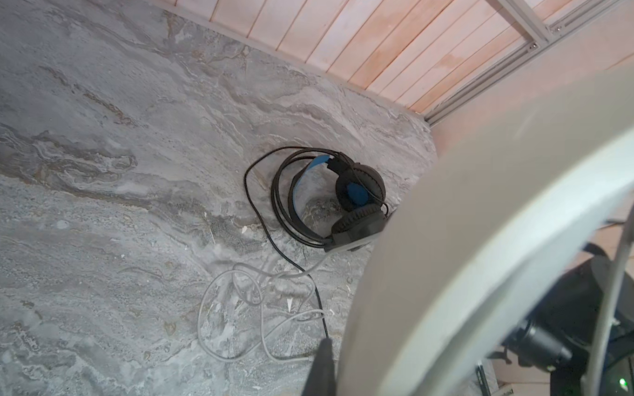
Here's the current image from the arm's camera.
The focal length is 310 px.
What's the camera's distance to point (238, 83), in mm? 603 mm, roughly.
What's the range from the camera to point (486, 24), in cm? 71.1 cm.
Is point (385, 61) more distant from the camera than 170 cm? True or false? false
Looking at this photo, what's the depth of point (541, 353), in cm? Roughly 29.2 cm from the viewpoint.
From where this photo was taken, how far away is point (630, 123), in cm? It's roughly 4.2 cm from the lens.
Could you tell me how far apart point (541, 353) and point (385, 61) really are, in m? Looks like 0.690 m.
